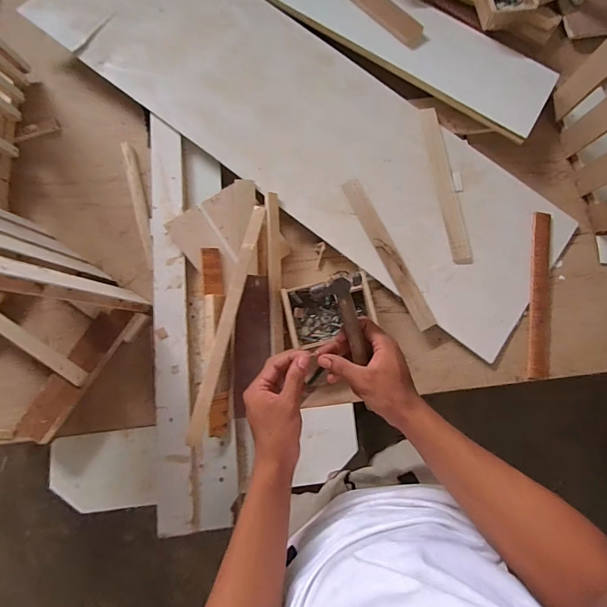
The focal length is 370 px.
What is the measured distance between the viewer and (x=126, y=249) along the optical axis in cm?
68.9

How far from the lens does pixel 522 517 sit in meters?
0.39

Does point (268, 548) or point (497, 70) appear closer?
point (268, 548)

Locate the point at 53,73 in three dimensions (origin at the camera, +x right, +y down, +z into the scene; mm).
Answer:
(-477, -445, 706)

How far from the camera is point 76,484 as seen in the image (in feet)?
2.15

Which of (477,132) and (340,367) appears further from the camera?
(477,132)

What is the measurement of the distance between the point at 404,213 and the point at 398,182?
0.06 metres

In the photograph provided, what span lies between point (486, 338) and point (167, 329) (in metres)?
0.55

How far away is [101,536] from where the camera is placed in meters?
1.42

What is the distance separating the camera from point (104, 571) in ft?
4.60

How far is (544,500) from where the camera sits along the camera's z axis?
379 mm

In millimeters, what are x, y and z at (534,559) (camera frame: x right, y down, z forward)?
(228, 247, 377)

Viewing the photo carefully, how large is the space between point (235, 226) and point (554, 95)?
0.65 m

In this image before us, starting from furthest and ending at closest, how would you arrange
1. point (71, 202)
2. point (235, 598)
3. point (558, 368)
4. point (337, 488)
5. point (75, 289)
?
point (71, 202)
point (558, 368)
point (337, 488)
point (75, 289)
point (235, 598)

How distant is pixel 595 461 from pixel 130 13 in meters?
1.95

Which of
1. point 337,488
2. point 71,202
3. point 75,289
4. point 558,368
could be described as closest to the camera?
point 75,289

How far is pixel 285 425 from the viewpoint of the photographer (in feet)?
1.44

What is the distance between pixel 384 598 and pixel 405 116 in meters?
0.69

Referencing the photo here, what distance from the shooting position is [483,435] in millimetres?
1568

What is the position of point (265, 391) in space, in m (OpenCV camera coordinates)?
(-0.044, 0.103, 0.469)

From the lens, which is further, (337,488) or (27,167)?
(27,167)

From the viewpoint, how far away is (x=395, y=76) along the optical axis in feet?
2.14

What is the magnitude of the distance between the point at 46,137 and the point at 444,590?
2.915 ft
